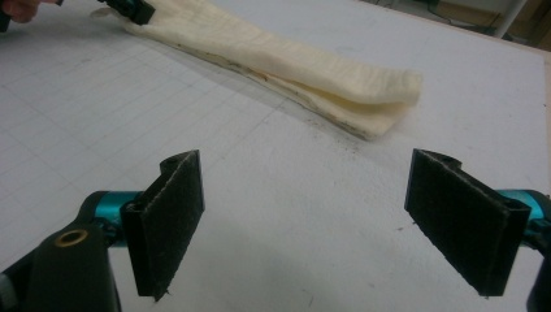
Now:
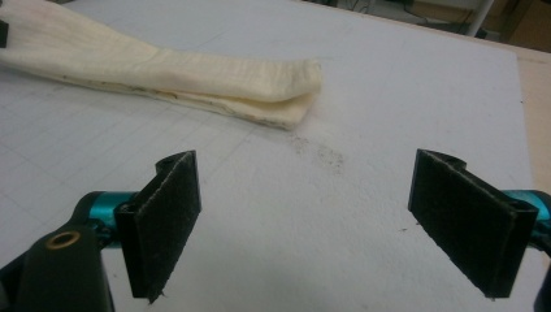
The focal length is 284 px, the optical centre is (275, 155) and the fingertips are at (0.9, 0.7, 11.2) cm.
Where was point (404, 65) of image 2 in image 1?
[427, 61]
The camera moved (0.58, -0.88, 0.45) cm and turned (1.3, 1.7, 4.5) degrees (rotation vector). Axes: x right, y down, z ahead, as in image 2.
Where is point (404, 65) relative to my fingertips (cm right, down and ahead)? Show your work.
Match in image 1: (427, 61)
Lens distortion: small
With the camera's turn undone = (427, 61) rotated by (-1.3, -1.7, -4.5) degrees = (408, 58)
Disparity in y = 58 - 65 = -7 px, too small to triangulate
Estimated depth ≈ 31.1 cm
Right of the camera ≈ 14.3 cm
Down from the camera ≈ -9.9 cm
From the fingertips = (right, down, depth) - fingertips = (14.3, -9.9, 31.1) - (0.9, 0.7, 11.2) = (13.4, -10.6, 19.9) cm
Between the fingers? no
